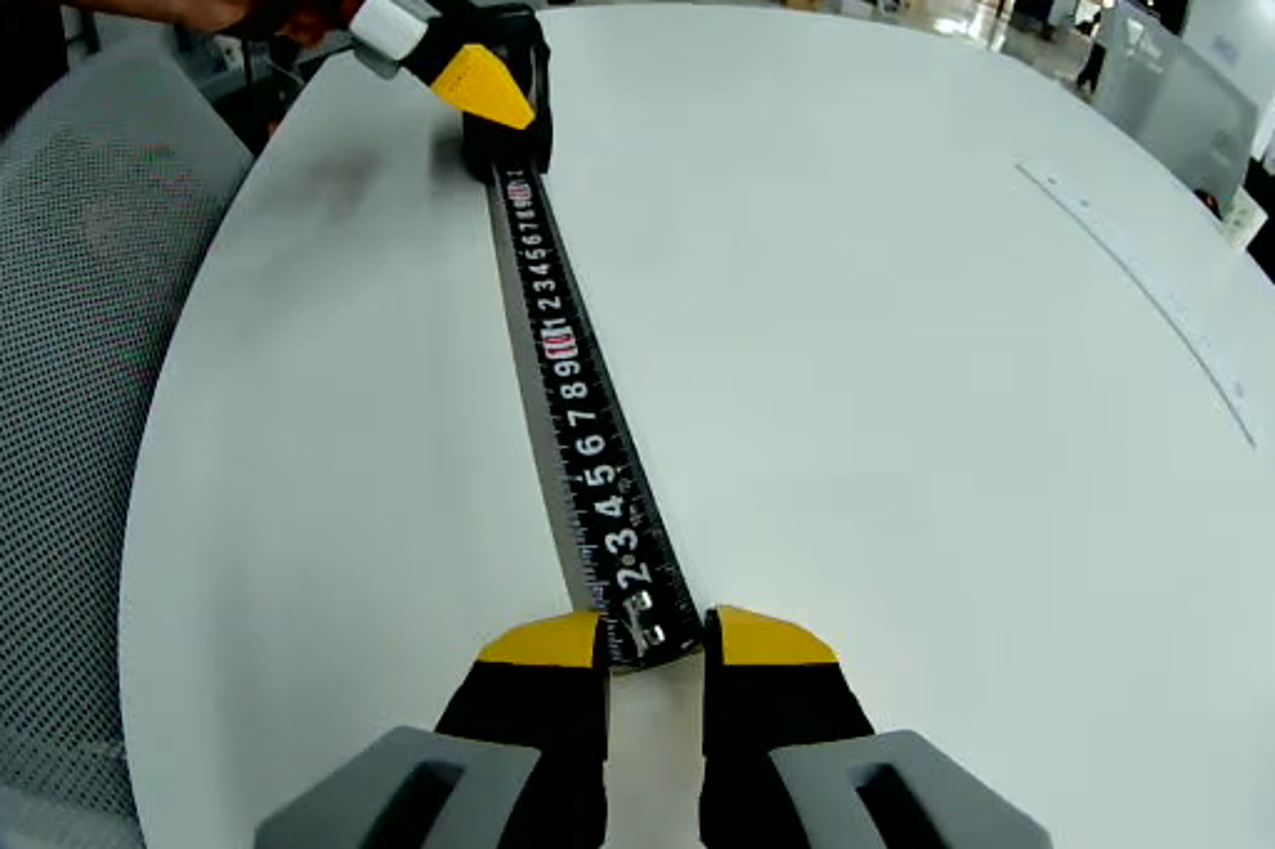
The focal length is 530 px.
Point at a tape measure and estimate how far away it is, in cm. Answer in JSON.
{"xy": [588, 461], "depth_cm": 13.8}
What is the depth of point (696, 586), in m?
0.13
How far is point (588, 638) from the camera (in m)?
0.09
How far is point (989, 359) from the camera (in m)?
0.20
